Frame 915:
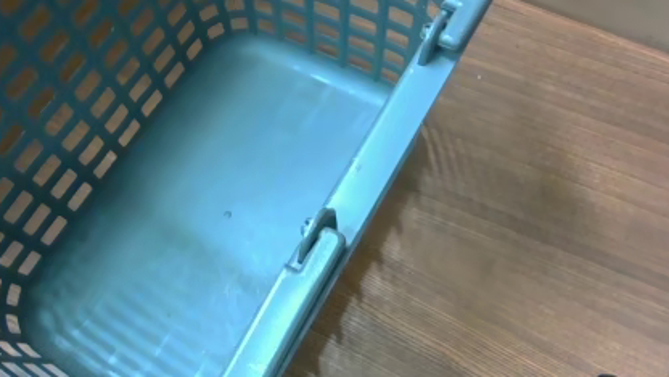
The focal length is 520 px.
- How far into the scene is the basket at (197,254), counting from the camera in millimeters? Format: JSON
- {"result_mm": 444}
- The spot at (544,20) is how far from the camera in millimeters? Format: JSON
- {"result_mm": 576}
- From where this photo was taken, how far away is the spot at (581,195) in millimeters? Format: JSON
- {"result_mm": 488}
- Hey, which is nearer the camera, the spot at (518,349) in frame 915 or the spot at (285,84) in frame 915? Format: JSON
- {"result": "spot at (518,349) in frame 915"}
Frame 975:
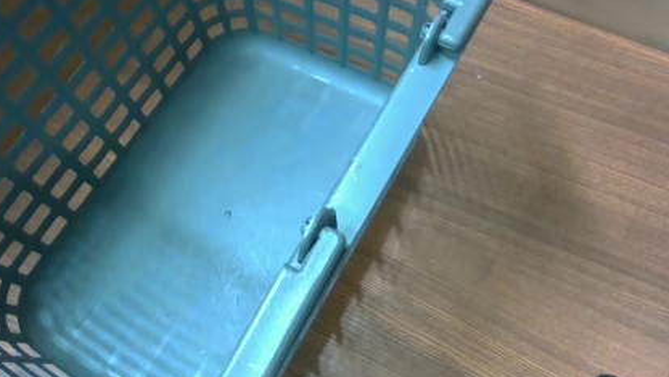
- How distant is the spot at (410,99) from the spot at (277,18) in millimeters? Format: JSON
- {"result_mm": 324}
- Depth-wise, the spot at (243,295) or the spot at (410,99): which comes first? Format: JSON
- {"result": "spot at (410,99)"}
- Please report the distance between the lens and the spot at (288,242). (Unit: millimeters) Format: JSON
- {"result_mm": 444}
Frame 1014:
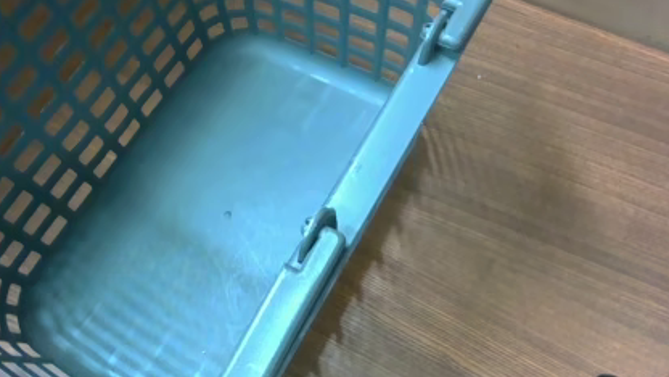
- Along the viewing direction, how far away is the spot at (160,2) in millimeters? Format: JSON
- {"result_mm": 442}
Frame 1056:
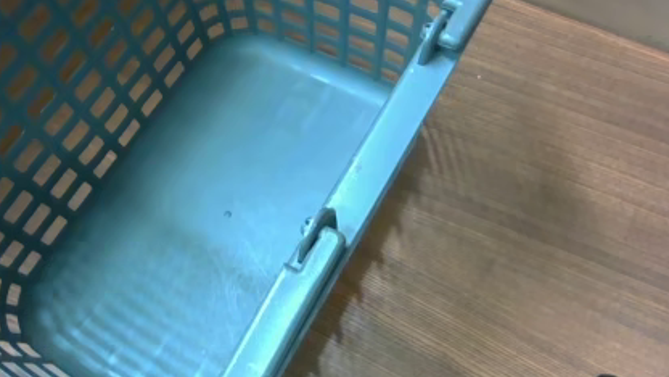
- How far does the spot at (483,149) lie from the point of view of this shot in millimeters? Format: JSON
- {"result_mm": 515}
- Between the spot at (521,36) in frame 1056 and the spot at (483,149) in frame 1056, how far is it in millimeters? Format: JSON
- {"result_mm": 143}
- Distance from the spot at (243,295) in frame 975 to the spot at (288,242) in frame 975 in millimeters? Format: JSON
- {"result_mm": 59}
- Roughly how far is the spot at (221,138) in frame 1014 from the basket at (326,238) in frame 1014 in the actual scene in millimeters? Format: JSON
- {"result_mm": 335}
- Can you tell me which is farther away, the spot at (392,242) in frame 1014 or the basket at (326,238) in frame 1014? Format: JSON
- {"result": "spot at (392,242) in frame 1014"}
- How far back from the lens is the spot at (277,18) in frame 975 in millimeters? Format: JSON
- {"result_mm": 493}
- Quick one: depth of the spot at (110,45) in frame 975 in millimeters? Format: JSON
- {"result_mm": 415}
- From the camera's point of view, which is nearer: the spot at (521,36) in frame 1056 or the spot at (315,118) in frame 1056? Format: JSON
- {"result": "spot at (315,118) in frame 1056"}
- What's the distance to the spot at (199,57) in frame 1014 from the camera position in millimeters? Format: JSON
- {"result_mm": 509}
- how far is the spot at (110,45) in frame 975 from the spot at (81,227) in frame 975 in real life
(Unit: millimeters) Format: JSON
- {"result_mm": 157}
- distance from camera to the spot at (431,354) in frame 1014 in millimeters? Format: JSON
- {"result_mm": 433}
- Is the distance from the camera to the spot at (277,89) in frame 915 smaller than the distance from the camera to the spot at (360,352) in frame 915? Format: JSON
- {"result": false}
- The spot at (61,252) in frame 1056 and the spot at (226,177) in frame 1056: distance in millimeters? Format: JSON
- {"result_mm": 156}
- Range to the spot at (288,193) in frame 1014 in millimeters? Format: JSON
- {"result_mm": 463}
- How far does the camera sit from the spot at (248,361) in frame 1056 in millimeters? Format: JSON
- {"result_mm": 157}
